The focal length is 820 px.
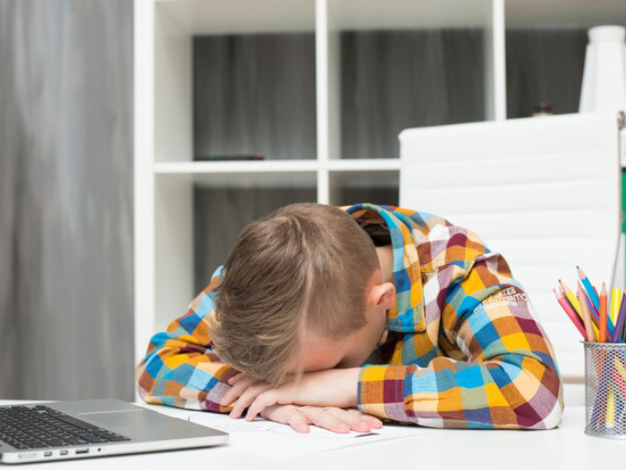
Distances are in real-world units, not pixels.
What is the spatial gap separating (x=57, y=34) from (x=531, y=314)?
6.10 ft

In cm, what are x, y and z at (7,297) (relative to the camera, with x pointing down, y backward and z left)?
(19, -242, 90)

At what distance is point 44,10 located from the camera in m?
2.40

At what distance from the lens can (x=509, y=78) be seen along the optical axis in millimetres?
2251

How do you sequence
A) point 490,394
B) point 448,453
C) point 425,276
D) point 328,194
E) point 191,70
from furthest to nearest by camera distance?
point 191,70, point 328,194, point 425,276, point 490,394, point 448,453

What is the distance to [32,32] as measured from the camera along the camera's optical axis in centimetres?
241

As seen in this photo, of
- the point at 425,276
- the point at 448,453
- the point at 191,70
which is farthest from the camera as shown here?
the point at 191,70

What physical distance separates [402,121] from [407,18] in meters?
0.29

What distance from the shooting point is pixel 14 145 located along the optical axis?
7.88ft

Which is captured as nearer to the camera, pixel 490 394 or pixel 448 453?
pixel 448 453

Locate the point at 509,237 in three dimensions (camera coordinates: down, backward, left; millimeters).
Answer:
(4, -1544, -367)

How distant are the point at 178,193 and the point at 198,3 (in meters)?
0.48

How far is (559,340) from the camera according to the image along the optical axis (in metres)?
1.45

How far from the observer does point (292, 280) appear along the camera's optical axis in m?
0.87

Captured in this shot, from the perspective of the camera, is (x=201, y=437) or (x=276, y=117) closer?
(x=201, y=437)

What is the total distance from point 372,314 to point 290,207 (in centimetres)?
16

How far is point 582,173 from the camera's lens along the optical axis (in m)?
1.50

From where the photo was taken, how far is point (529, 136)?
1530 mm

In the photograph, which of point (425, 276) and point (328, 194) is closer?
point (425, 276)

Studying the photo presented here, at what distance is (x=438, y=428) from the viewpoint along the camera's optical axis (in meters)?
0.87

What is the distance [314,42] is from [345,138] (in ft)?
0.97

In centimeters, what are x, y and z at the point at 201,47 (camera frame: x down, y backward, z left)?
(-54, -235, 32)

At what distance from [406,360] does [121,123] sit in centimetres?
153
